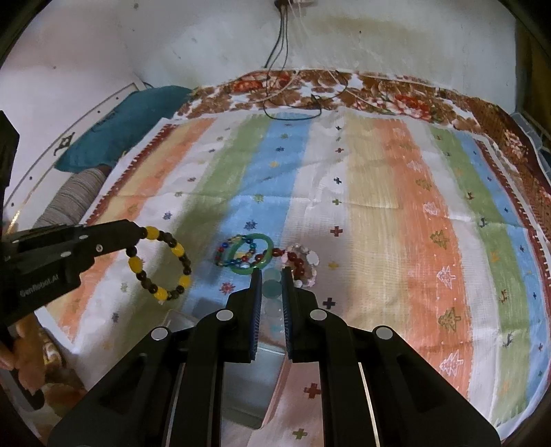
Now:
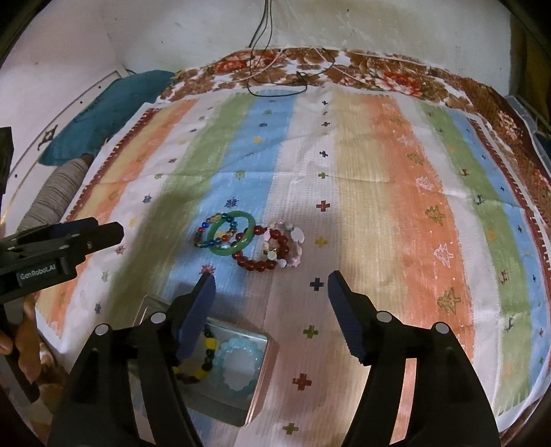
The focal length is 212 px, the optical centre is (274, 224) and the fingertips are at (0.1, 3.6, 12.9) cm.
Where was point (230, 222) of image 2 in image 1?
[250, 243]
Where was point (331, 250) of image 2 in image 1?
[342, 273]
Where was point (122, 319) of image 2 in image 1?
[138, 331]
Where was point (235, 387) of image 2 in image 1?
[251, 395]
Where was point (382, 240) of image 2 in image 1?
[389, 264]
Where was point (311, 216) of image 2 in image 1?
[325, 241]
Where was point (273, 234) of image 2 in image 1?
[290, 256]
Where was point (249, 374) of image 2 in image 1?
[266, 384]
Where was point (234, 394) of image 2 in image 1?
[250, 402]
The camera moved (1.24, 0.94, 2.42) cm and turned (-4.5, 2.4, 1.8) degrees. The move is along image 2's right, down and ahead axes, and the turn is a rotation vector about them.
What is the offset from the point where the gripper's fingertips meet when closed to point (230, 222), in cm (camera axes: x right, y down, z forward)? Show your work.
Same point in image 1: (250, 243)
Lens distortion: small
With the camera's turn undone = (250, 243) rotated by (4.5, -2.4, -1.8) degrees = (241, 227)
Shift in x = 241 - 230 = 11 px
Pixels from centre = 241 - 274 = -33 px
Depth = (focal length * move right - pixels from centre * move ahead) / shift = (212 * 1.24 - (-33) * 2.42) / 11 = (262.88 - (-79.86)) / 11 = 342.74 / 11 = 31.2 cm
Right of the camera = (x - centre x) * depth / focal length = (230 - 274) * 31.2 / 212 = -6.5 cm
Down from the camera = (y - centre y) * depth / focal length = (222 - 224) * 31.2 / 212 = -0.3 cm
From the fingertips = (right, down, depth) - fingertips = (-6.5, -0.3, 31.2) - (0.1, 3.6, 12.9) = (-6.6, -3.9, 18.3) cm
Between the fingers? no
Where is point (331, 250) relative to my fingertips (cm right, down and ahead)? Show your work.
Same point in image 1: (342, 273)
Lens distortion: small
With the camera's turn undone = (342, 273) rotated by (4.5, -2.4, -1.8) degrees = (333, 253)
Shift in y = 253 - 250 = 3 px, too small to triangulate
Estimated depth ~ 26.0 cm
Right of the camera ~ 7.2 cm
Down from the camera ~ 3.3 cm
From the fingertips = (right, down, depth) - fingertips = (7.2, 3.3, 26.0) - (0.1, 3.6, 12.9) = (7.1, -0.3, 13.1) cm
Between the fingers? no
